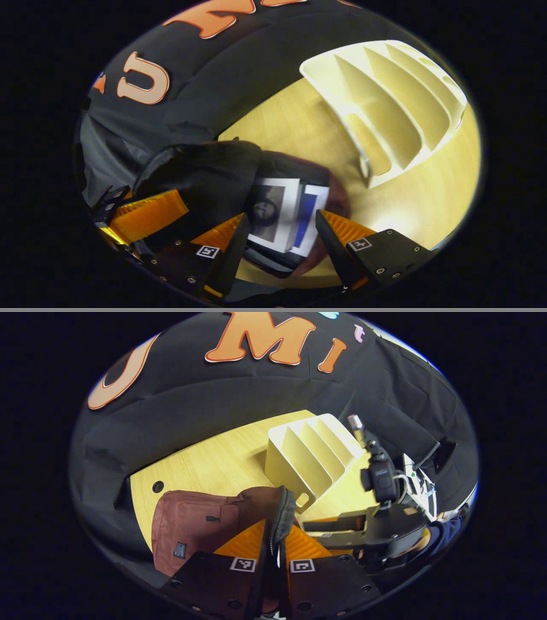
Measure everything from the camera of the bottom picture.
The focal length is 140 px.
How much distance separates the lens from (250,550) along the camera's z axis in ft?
0.269

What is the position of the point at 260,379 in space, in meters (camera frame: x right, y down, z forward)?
(-0.043, -0.368, 0.401)

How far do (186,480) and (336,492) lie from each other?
1.844 feet

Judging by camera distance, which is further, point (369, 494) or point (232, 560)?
point (369, 494)

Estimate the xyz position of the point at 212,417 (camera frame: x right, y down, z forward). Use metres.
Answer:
(-0.231, -0.221, 0.448)

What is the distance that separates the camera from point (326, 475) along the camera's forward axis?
0.360 metres

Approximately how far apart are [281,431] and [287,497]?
0.991 ft

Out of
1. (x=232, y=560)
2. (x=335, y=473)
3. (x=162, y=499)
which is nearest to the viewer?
(x=232, y=560)

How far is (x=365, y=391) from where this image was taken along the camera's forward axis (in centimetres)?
74.6

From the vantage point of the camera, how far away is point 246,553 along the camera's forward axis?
0.078m

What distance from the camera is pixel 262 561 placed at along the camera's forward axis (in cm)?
6.8

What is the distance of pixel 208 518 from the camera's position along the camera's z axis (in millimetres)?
292

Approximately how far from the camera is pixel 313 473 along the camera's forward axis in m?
0.398

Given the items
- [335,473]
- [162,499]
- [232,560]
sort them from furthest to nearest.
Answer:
[335,473]
[162,499]
[232,560]

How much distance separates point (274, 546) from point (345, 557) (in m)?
0.056

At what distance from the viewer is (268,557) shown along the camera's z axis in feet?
0.251

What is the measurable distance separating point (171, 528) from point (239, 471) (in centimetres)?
31.9

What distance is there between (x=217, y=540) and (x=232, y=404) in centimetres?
50.8

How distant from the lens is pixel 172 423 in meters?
0.347

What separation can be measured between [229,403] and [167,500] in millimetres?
418

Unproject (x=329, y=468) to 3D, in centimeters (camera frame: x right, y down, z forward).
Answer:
(18.5, 0.1, 41.7)

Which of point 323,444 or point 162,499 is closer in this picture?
point 162,499

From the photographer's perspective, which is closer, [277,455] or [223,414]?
[277,455]
